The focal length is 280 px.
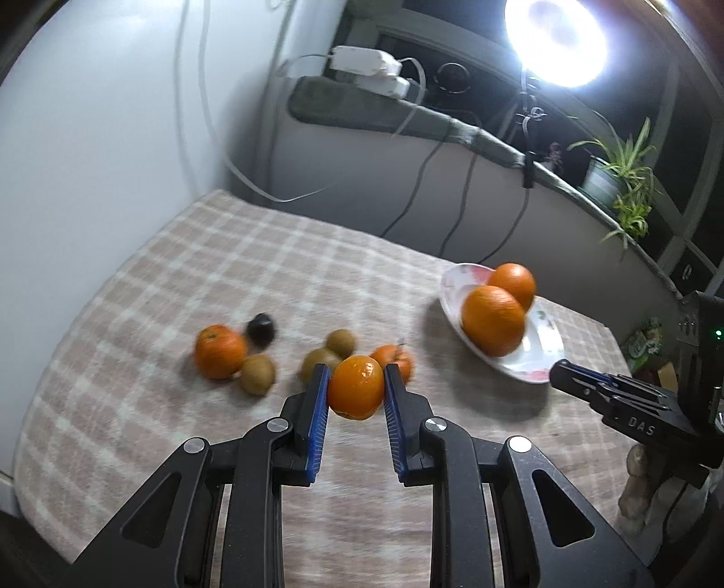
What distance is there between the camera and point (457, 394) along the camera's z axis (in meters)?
0.227

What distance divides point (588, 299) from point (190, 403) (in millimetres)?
812

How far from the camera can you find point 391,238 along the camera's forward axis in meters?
0.533

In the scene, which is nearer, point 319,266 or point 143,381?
point 143,381

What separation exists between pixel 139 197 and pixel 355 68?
37.8cm

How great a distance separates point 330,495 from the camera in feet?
0.465

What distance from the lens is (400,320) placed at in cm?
27.8

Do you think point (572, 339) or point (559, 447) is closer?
point (559, 447)

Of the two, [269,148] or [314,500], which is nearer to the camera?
[314,500]

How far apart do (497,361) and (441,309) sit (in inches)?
3.50

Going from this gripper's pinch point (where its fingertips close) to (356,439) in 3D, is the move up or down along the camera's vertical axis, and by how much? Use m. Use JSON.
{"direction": "down", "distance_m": 0.061}

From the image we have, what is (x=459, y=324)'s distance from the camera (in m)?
0.255

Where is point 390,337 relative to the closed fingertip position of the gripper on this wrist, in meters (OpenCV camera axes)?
(0.032, -0.001, 0.127)

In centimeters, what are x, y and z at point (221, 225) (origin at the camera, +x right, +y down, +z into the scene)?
(-17.0, -9.6, 31.1)

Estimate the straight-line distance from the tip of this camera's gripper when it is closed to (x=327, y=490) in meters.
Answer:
0.086

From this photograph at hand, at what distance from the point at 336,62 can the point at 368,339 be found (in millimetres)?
474

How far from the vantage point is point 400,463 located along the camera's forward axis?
2.74 inches

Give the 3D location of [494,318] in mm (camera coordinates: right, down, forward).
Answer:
(119, 15, 221)

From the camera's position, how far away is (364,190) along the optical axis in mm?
482

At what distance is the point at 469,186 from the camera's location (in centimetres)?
43.9

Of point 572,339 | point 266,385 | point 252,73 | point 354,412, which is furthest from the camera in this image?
point 572,339

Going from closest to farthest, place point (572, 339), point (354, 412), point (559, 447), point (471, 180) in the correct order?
point (354, 412), point (559, 447), point (572, 339), point (471, 180)

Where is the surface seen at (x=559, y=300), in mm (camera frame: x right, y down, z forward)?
(502, -2, 557)

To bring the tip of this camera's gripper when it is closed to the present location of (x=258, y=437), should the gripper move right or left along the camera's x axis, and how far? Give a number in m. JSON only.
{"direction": "left", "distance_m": 0.029}

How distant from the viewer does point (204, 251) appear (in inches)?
10.65

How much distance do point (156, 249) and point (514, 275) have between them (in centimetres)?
40.5

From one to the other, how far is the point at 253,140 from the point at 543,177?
545 mm
